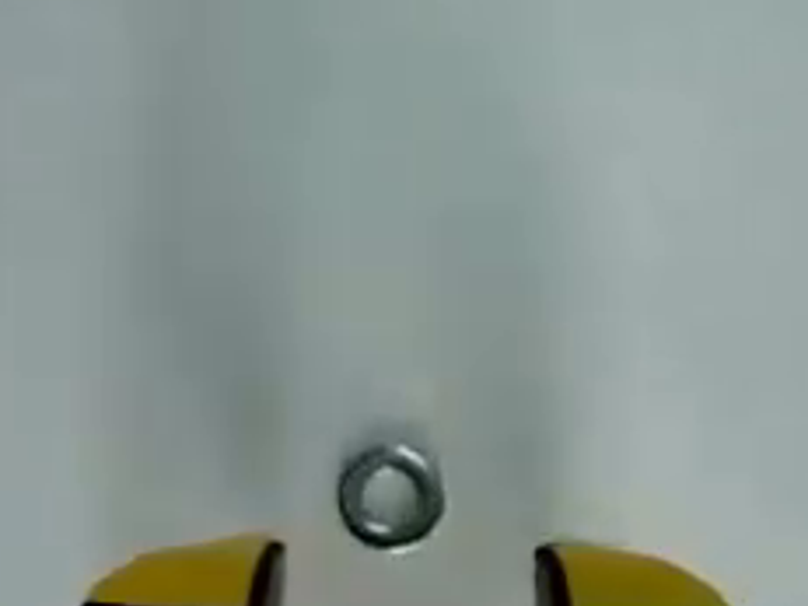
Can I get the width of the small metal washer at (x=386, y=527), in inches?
0.7 in.

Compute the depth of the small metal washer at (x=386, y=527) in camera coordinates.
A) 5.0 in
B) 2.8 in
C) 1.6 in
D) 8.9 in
A) 5.0 in

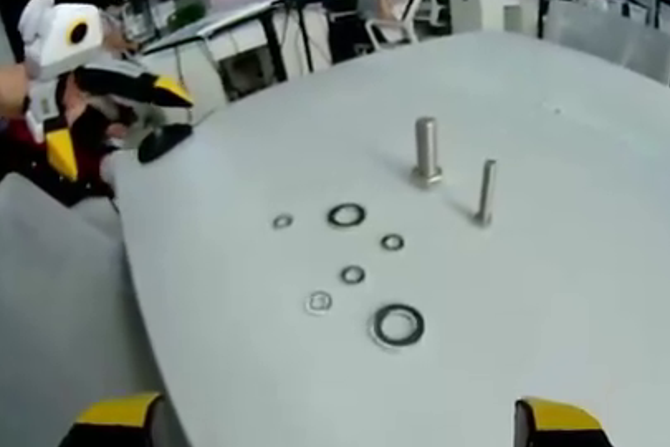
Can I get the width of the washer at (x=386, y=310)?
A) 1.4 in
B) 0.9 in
A) 1.4 in

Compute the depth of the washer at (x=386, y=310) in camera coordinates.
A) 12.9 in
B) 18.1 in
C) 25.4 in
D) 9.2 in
D) 9.2 in

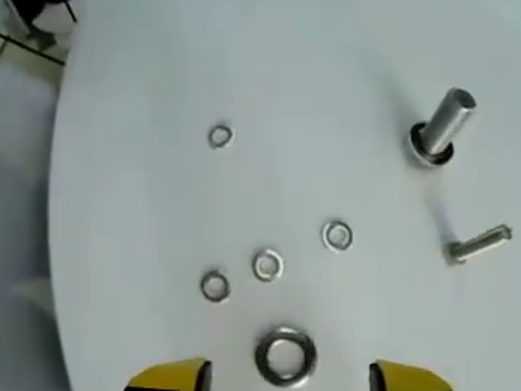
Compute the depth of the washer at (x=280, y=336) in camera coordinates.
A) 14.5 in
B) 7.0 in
B) 7.0 in

